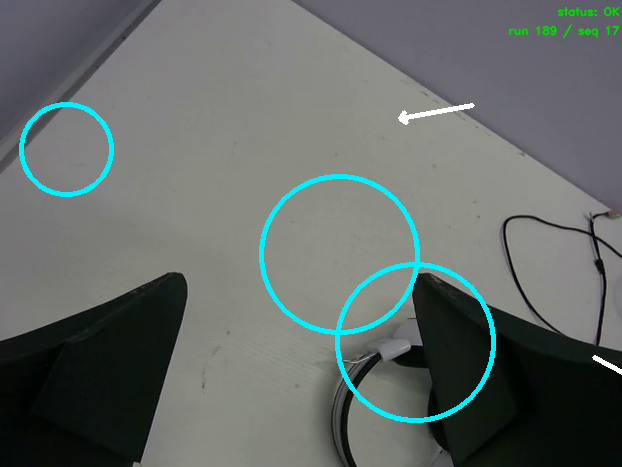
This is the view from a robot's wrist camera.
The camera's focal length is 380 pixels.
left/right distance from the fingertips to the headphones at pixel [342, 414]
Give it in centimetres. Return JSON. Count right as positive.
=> {"right_cm": 3.6}
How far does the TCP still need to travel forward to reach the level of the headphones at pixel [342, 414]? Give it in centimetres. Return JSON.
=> {"value_cm": 2.5}
